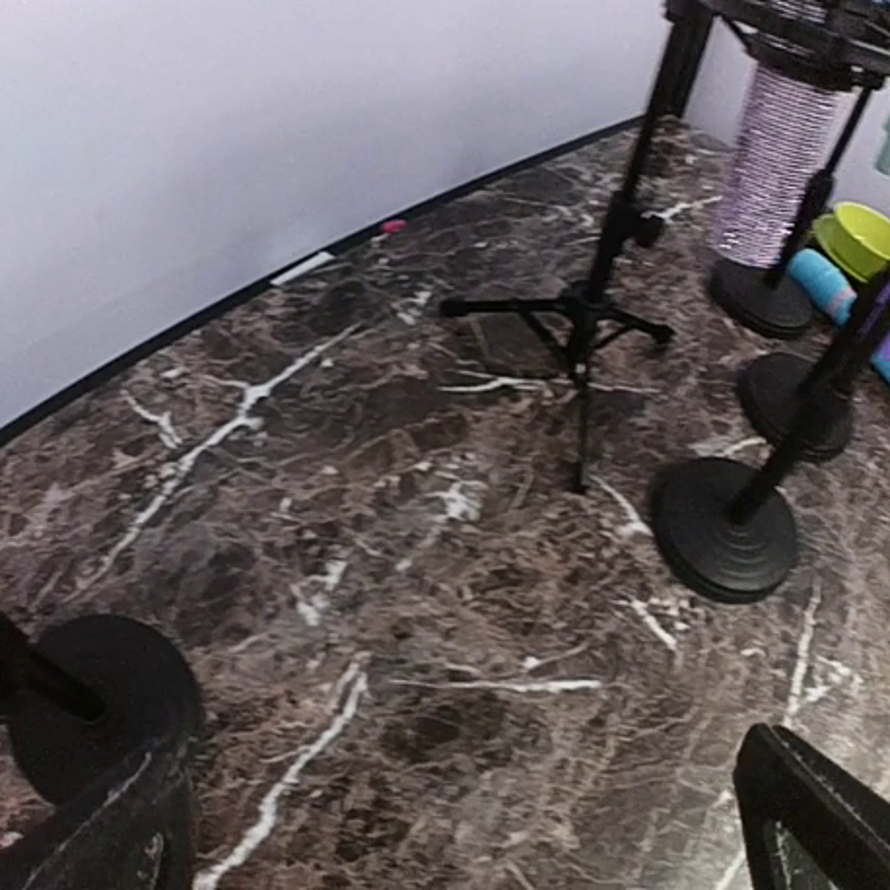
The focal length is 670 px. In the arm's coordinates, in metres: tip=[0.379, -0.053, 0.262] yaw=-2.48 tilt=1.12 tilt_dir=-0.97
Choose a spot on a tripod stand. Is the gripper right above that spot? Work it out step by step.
Tripod stand: pixel (587, 329)
Going straight down, the gripper lands at: (410, 857)
Gap right in the image ≈ 0.109 m
Gap up in the image ≈ 0.317 m
Image right, in the arm's axes = (cos(yaw), sin(yaw)) = (cos(-2.48), sin(-2.48)) = (-0.789, -0.614)
Image up, in the arm's axes = (-sin(yaw), cos(yaw)) = (0.614, -0.789)
Move = gap right · image right + gap up · image up = 0.109 · (-0.789, -0.614) + 0.317 · (0.614, -0.789) = (0.109, -0.317) m
Goal = tip + move = (0.379, -0.053) + (0.109, -0.317) = (0.488, -0.370) m
Distance to move = √(0.109² + (-0.317)²) = 0.335 m
Lined up (within 0.02 m)? 0.335 ≥ 0.02, so no
